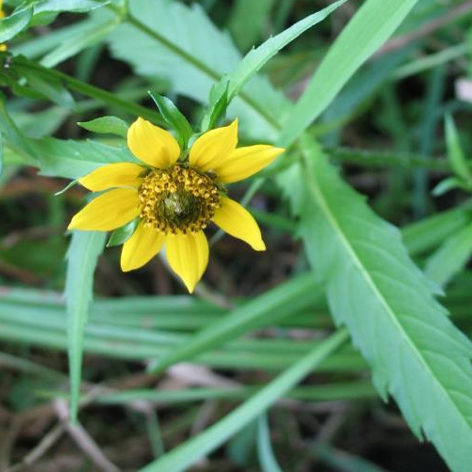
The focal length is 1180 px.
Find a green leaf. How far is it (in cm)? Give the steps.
Pixel: (80, 301)
Opposite edges: (72, 420), (85, 232)
Size in pixels = sqrt((85 - 72)^2 + (420 - 232)^2) = 188 px
Real size ≈ 3.7 cm
Distance = focal length * real size / size in pixels = 1180 * 3.7 / 188 = 23.2 cm
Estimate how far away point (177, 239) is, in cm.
23.0
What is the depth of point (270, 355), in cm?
32.4
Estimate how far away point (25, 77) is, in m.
0.231
